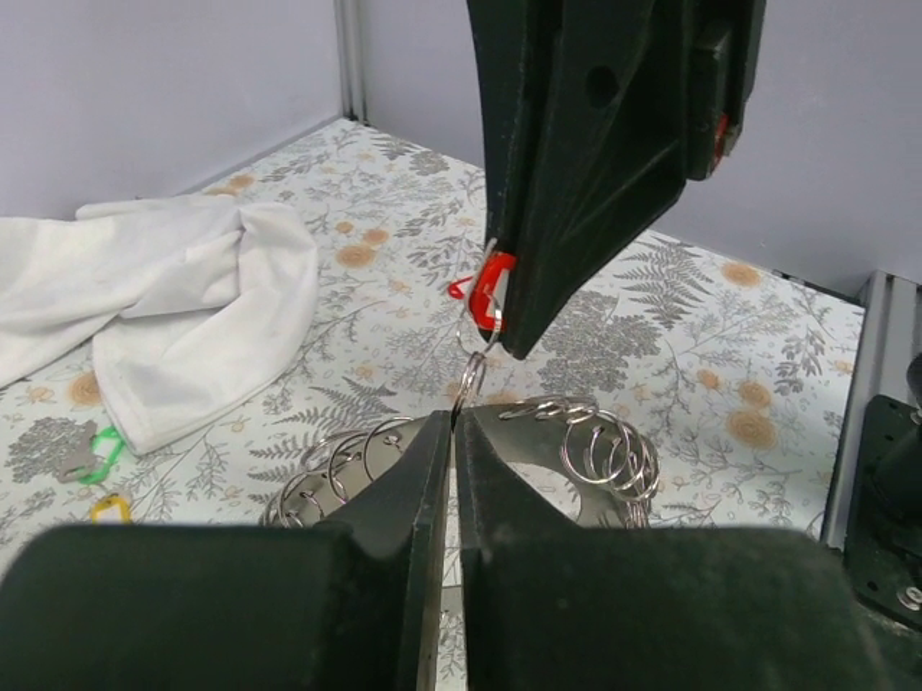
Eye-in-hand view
Suppose the robot wants the white cloth near <190, 288> dead centre in its view. Should it rotate the camera left or right?

left

Suppose a fan blew on the yellow tag near <110, 510> from the side that faces the centre of the picture. Which way would it get pushed, right or left?

left

